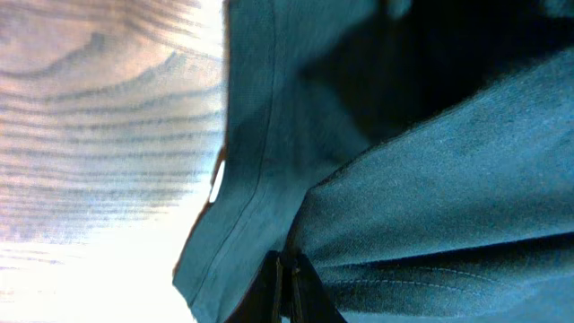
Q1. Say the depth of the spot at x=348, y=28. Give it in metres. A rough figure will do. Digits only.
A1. 0.13

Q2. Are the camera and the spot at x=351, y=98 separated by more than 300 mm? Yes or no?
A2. no

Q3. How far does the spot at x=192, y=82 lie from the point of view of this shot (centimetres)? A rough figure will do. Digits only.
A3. 13

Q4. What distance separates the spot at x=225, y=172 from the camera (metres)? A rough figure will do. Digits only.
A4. 0.16

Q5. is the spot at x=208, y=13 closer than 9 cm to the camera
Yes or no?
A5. no

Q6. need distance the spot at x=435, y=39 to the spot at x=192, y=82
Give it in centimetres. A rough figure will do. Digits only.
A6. 11

